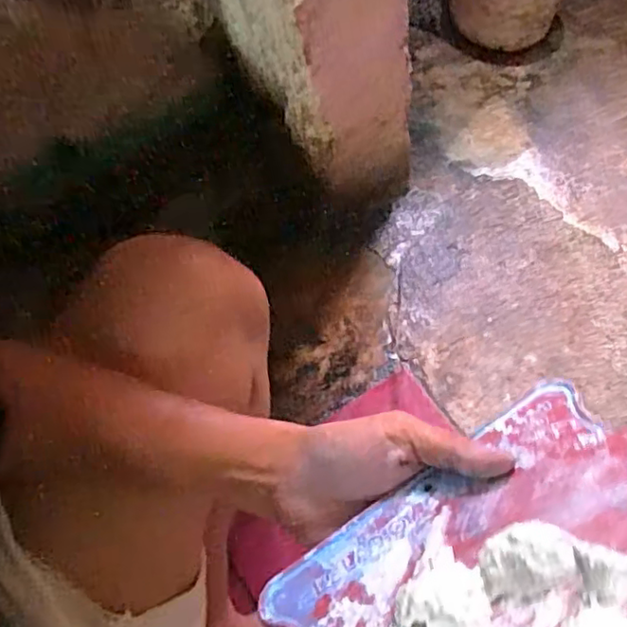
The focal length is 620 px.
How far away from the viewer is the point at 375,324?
820mm

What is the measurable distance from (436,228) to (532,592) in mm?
717

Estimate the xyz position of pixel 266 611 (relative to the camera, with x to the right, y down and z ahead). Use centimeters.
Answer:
(-1.8, 12.6, 27.0)

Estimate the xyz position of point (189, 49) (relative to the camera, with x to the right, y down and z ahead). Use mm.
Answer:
(-150, -342, 859)

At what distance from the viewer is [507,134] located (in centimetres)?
99.3

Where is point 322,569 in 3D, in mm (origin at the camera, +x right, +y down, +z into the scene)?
(6, 113, 276)

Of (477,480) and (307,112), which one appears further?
(307,112)

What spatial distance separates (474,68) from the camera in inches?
41.80

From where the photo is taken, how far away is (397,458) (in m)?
0.290

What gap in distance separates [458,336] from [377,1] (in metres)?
0.404

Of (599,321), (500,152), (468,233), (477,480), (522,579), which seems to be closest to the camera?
(522,579)

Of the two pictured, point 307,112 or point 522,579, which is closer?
point 522,579

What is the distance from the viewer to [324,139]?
764mm

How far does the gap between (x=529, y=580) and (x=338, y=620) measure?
81 mm

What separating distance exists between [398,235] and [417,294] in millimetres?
100

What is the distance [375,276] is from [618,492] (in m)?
0.636

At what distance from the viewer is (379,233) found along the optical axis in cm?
88.0

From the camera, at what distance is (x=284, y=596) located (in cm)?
27.4

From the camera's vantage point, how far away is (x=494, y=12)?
1017 mm

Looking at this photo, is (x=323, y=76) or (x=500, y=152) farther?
(x=500, y=152)

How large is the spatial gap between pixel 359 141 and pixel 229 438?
20.28 inches

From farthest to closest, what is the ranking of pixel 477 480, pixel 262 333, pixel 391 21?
pixel 391 21
pixel 262 333
pixel 477 480

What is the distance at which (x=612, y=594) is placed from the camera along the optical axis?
0.657 feet
